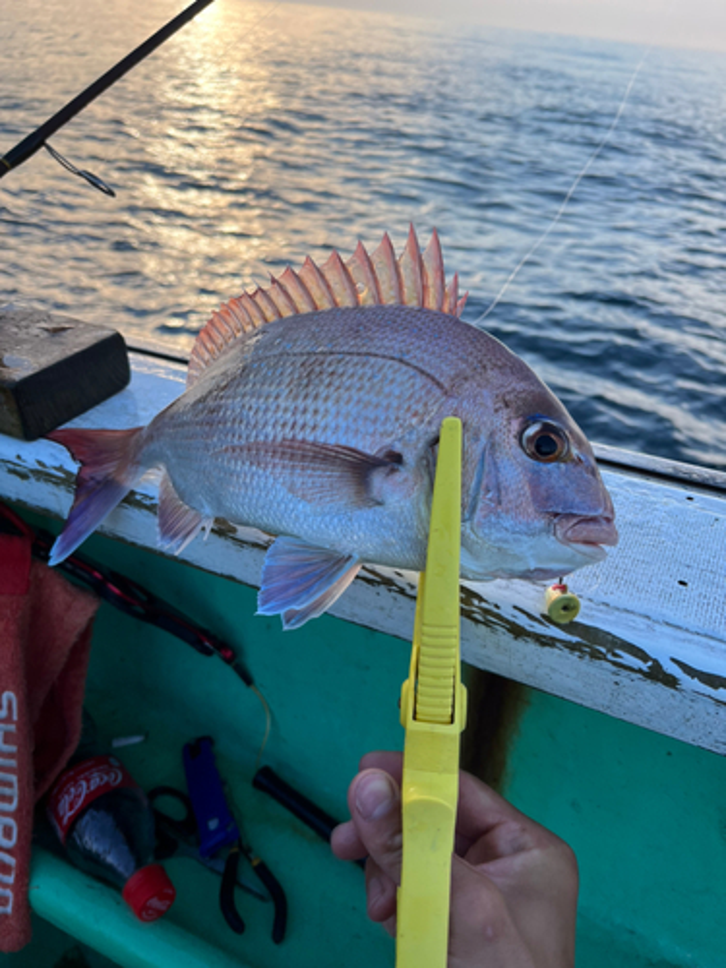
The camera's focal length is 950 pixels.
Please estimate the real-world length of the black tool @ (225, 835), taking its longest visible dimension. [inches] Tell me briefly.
The longest visible dimension of the black tool @ (225, 835) is 6.5 inches.
